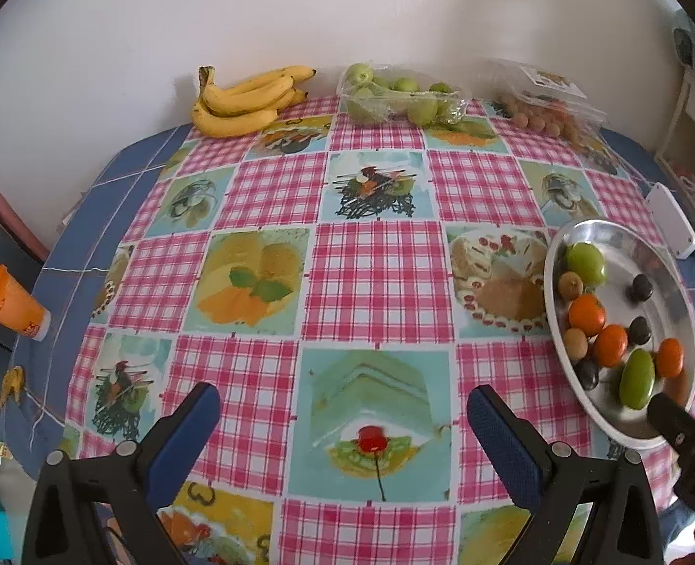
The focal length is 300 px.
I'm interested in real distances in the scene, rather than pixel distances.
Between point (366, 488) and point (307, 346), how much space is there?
120mm

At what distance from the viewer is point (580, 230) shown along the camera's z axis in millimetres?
235

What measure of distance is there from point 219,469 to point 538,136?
0.59 meters

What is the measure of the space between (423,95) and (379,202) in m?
0.19

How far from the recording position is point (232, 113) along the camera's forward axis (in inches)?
16.06

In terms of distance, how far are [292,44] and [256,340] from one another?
1.602 feet

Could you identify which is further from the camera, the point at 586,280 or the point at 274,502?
the point at 586,280

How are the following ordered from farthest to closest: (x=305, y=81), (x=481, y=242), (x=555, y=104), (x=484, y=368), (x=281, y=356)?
(x=305, y=81), (x=555, y=104), (x=481, y=242), (x=281, y=356), (x=484, y=368)

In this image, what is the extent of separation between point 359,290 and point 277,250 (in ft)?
0.31

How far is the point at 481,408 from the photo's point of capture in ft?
0.30

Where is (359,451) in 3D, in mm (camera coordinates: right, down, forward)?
(9, 119, 188)

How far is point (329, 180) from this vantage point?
33.9 cm

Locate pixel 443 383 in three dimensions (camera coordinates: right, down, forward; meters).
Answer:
(0.073, 0.075, 0.208)

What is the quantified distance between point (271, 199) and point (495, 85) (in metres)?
0.45

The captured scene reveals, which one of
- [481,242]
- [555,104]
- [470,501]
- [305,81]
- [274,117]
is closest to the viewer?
[470,501]

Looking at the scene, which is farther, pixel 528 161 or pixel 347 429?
pixel 528 161

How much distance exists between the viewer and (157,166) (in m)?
0.44

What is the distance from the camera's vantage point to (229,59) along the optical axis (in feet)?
1.33

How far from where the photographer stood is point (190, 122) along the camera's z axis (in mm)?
519

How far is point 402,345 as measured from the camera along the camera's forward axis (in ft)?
0.75

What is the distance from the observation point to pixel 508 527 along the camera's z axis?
137mm

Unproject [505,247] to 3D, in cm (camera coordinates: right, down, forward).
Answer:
(15.6, -3.6, 26.4)
